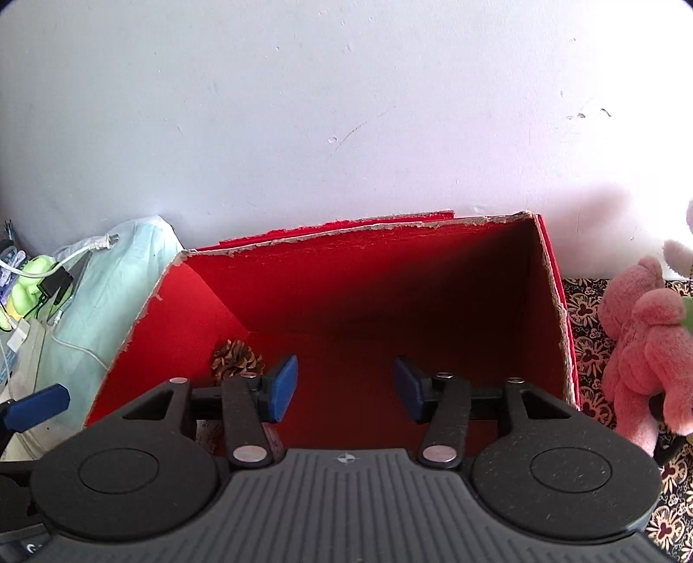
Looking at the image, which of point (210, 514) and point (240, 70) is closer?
point (210, 514)

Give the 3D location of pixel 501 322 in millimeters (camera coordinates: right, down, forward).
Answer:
(120, 32, 240)

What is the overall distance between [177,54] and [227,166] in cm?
14.8

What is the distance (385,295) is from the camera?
0.806 ft

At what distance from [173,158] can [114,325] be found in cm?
22.4

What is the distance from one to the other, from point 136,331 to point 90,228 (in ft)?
1.639

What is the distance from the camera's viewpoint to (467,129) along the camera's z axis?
0.237 m

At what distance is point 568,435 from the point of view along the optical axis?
0.175 ft

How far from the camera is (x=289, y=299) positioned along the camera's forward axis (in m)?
0.278

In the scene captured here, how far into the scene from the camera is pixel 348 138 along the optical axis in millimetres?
273

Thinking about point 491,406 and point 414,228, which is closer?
point 491,406

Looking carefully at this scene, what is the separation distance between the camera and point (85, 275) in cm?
36.5

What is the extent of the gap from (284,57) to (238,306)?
0.243 m

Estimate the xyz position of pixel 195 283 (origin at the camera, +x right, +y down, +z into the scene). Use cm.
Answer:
(-15.6, 0.0, 29.2)

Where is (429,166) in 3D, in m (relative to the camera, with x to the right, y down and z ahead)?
(0.069, -0.107, 0.275)

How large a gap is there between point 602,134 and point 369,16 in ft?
0.715

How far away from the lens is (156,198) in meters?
0.394

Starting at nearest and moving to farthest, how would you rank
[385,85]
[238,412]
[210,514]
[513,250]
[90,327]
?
[210,514]
[238,412]
[513,250]
[385,85]
[90,327]

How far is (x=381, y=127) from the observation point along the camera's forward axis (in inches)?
10.14

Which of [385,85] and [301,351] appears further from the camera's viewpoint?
[301,351]

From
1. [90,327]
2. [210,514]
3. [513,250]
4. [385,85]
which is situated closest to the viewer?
[210,514]

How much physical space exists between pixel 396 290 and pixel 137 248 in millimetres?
361

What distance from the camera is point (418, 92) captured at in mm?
225
